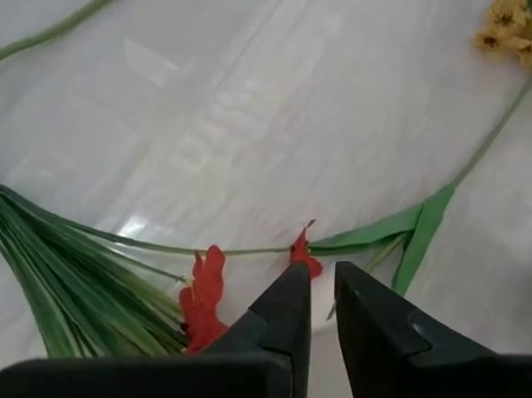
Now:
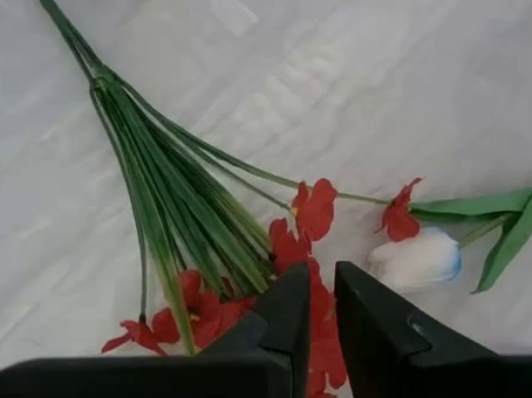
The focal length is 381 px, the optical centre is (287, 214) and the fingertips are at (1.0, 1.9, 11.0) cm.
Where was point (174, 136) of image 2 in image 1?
[60, 230]
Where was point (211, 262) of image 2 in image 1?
[120, 349]
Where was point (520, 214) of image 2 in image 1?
[413, 232]
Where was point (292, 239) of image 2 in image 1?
[197, 307]
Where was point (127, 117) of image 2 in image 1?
[8, 221]
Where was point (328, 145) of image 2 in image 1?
[224, 206]
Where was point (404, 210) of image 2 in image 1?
[304, 252]
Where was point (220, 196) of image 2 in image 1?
[122, 278]
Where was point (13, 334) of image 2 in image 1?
out of view
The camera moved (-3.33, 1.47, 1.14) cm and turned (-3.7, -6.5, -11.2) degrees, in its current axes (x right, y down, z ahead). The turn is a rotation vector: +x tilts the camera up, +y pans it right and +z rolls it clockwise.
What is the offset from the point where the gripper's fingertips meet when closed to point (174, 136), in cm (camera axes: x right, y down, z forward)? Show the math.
In image 1: (60, 230)
Lens distortion: small
Corrected for the turn = (60, 230) rotated by (3.7, 6.5, 11.2) degrees = (118, 167)
Disparity in x = 118 - 174 = -56 px
Pixels from centre = 118 - 287 = -169 px
Depth = (focal length * move right - pixels from centre * move ahead) / disparity = (381 * (-3.33) - (-169) * 1.14) / (-56) = (-1268.73 - (-192.66)) / (-56) = -1076.07 / (-56) = 19.2 cm
Right of the camera = (x - centre x) * depth / focal length = (174 - 287) * 19.2 / 381 = -5.7 cm
Down from the camera = (y - centre y) * depth / focal length = (136 - 214) * 19.2 / 381 = -3.9 cm
From the fingertips = (right, down, depth) - fingertips = (-5.7, -3.9, 19.2) - (1.0, 1.9, 11.0) = (-6.7, -5.8, 8.2) cm
Between the fingers? no
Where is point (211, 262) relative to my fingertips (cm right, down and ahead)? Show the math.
In image 1: (120, 349)
Lens distortion: small
Corrected for the turn = (120, 349) rotated by (3.7, 6.5, 11.2) degrees = (153, 288)
Disparity in x = 153 - 211 = -58 px
Pixels from centre = 153 - 287 = -134 px
Depth = (focal length * move right - pixels from centre * move ahead) / disparity = (381 * (-3.33) - (-134) * 1.14) / (-58) = (-1268.73 - (-152.76)) / (-58) = -1115.97 / (-58) = 19.2 cm
Right of the camera = (x - centre x) * depth / focal length = (211 - 287) * 19.2 / 381 = -3.8 cm
Down from the camera = (y - centre y) * depth / focal length = (262 - 214) * 19.2 / 381 = 2.4 cm
From the fingertips = (right, down, depth) - fingertips = (-3.8, 2.4, 19.2) - (1.0, 1.9, 11.0) = (-4.8, 0.5, 8.2) cm
Between the fingers? no
